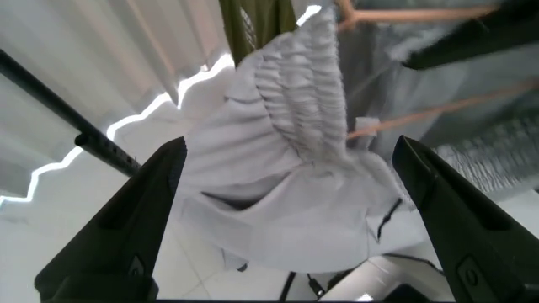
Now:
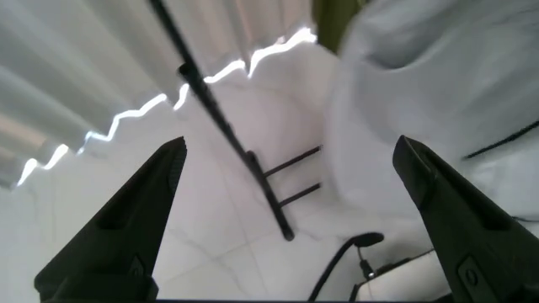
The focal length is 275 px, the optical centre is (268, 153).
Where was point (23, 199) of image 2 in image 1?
out of view
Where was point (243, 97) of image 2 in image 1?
[175, 130]
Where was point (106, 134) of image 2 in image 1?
[24, 195]
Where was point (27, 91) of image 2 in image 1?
out of view
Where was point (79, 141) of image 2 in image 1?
out of view
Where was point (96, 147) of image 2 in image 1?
[14, 211]
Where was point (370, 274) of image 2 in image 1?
[319, 292]
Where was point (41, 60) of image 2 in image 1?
out of view
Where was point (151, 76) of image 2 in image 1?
[66, 125]
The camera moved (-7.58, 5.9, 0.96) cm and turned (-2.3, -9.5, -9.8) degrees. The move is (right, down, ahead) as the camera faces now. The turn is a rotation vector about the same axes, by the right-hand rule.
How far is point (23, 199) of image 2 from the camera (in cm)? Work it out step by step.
In image 1: out of view, so can't triangulate
Estimated depth ≈ 132.9 cm
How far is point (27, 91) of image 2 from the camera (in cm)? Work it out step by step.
In image 1: out of view, so can't triangulate
Estimated depth ≈ 106.4 cm
